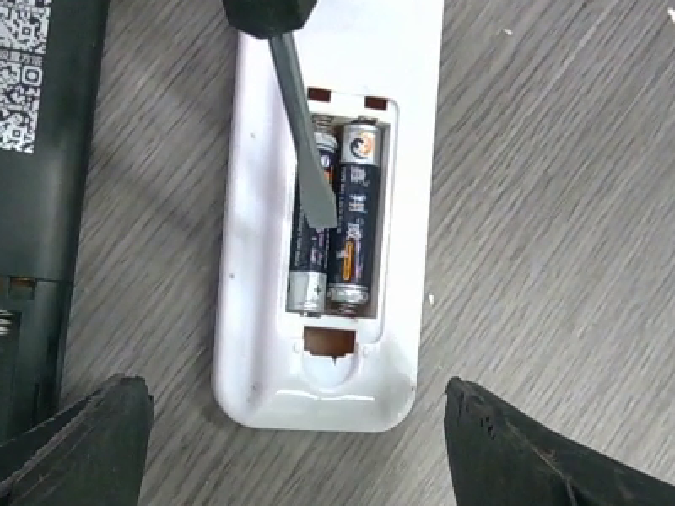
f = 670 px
Which is further off, the surface at x=520, y=134 or the surface at x=0, y=27?
Answer: surface at x=520, y=134
depth from camera for the surface at x=652, y=461
Measure in centimeters. Just the number.
Answer: 19.0
The surface at x=496, y=324 is how far from the camera in centimeters? Just the number.
Answer: 18.2
What's the straight distance from the surface at x=485, y=393 over to the surface at x=0, y=27 in centimeters? Just the number.
Answer: 12.7
how far between the surface at x=652, y=461 and the surface at x=520, y=134
Measure in centimeters. Just the number.
Answer: 10.2
Please tell me the depth of the surface at x=485, y=393 as seen from the camera. Measure in centimeters. Just the number.
Answer: 13.1
What depth would a depth sensor at the camera report for the surface at x=58, y=365 in centimeters? Just the number.
Answer: 14.7
Give me the range from the camera to the surface at x=7, y=5. Measure in centimeters. Just the number.
Answer: 14.3
